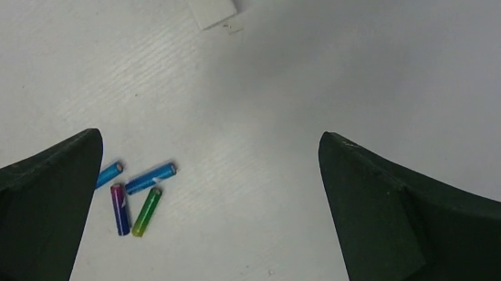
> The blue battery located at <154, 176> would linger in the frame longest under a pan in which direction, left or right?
left
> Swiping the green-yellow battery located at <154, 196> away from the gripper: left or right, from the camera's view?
left
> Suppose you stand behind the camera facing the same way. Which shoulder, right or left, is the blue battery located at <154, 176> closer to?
left
